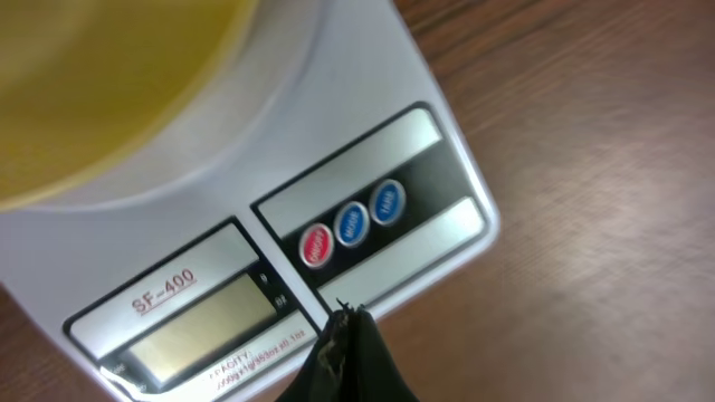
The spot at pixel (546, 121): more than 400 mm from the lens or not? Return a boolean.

False

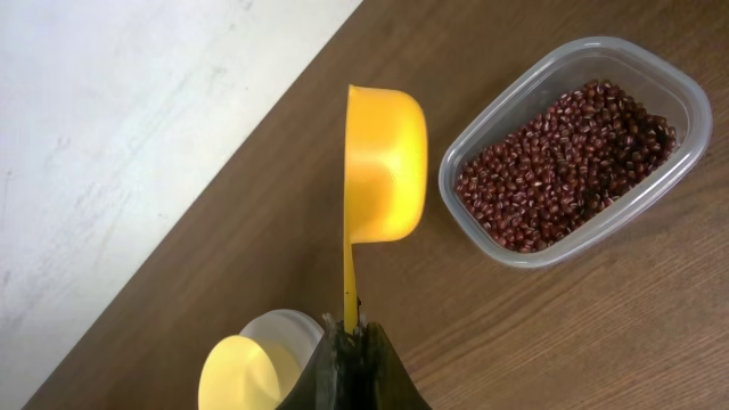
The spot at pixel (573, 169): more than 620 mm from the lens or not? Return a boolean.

False

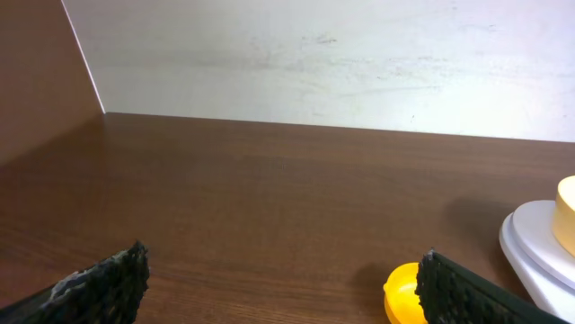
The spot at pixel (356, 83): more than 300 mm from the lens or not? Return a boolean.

True

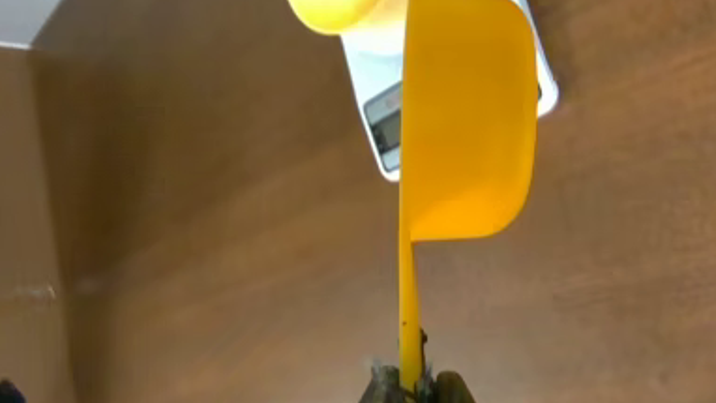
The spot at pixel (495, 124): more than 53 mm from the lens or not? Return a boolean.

True

